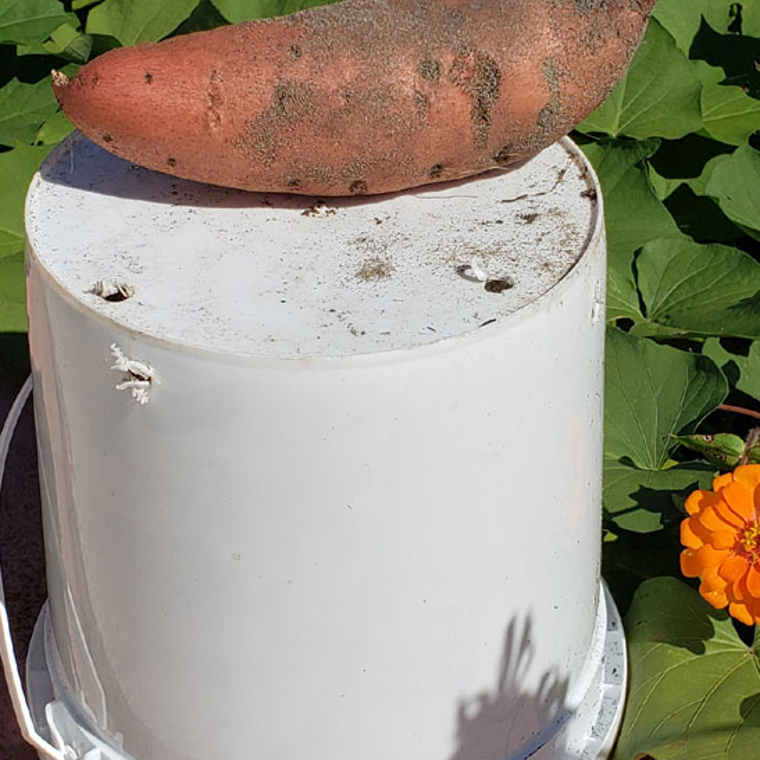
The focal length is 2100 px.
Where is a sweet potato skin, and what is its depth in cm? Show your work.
Location: (363, 89)
Edge pixels: (75, 122), (630, 56)
Apparent span = √((630 − 75)² + (122 − 56)²) = 559 px
Actual span ≈ 19.7 cm
Distance from the camera = focal length × actual span ÷ apparent span = 2100 × 19.7 ÷ 559 = 74.0 cm
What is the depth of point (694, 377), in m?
0.968
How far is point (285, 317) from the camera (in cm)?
69.9
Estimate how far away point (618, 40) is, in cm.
78.4
